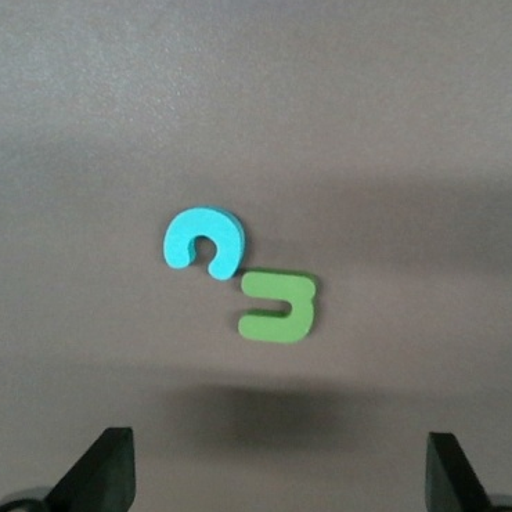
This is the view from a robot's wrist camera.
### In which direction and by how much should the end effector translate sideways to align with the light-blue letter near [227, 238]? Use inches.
Left 0.7 in

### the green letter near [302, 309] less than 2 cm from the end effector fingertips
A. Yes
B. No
B

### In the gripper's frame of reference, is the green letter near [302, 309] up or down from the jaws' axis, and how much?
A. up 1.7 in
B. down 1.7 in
A

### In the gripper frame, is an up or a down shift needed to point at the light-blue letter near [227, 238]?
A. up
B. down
A

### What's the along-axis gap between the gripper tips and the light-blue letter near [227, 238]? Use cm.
1.3 cm

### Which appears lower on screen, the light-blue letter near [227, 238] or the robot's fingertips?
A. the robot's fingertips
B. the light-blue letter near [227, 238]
A

